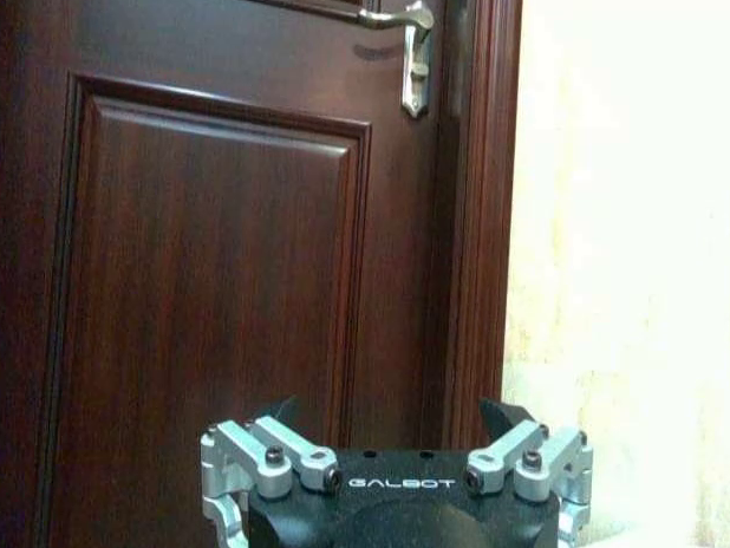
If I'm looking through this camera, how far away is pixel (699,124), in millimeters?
I'd say 613 millimeters.

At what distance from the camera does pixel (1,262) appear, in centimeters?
The camera is 54.9 centimeters from pixel (1,262).

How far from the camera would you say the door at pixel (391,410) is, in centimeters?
About 62.7 centimeters.

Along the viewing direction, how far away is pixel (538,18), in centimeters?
Depth: 57.5 centimeters.

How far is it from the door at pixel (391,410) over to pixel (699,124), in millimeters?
Around 610 millimeters, point to point.

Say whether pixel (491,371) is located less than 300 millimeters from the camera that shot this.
no

